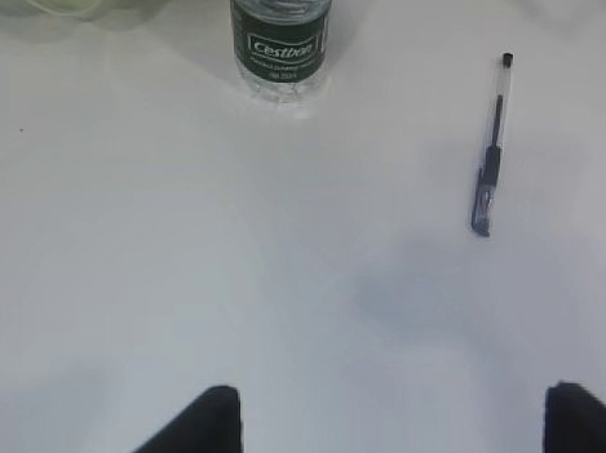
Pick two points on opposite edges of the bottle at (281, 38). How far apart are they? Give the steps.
Real span ~ 5.5 cm
Edge pixels: (234, 38), (326, 38)
Span in the image = 326 - 234 = 92 px
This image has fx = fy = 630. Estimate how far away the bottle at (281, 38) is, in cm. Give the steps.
Depth = focal length * real span / span in the image = 630 * 5.5 / 92 = 37.7 cm
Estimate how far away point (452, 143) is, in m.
0.44
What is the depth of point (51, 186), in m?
0.39
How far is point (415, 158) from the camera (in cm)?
43.2
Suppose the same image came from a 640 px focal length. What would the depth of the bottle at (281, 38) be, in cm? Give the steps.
Depth = focal length * real span / span in the image = 640 * 5.5 / 92 = 38.3 cm
